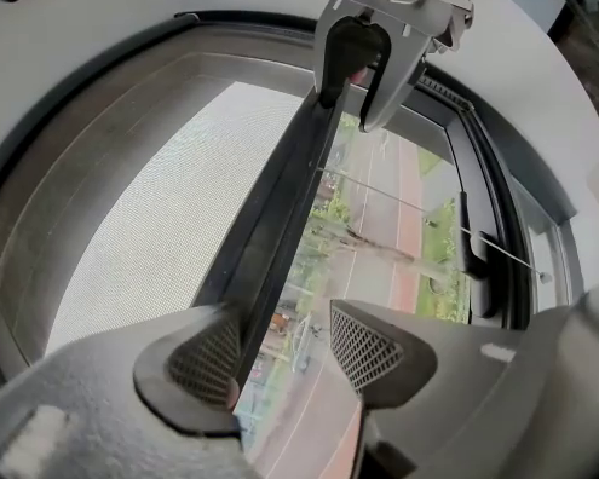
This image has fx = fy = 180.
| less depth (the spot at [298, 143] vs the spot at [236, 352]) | The spot at [236, 352]. |
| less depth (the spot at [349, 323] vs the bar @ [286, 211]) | The spot at [349, 323]. |
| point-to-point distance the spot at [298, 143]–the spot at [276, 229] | 7 centimeters. |
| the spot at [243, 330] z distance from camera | 9 centimeters. |
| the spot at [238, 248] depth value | 10 centimeters. |
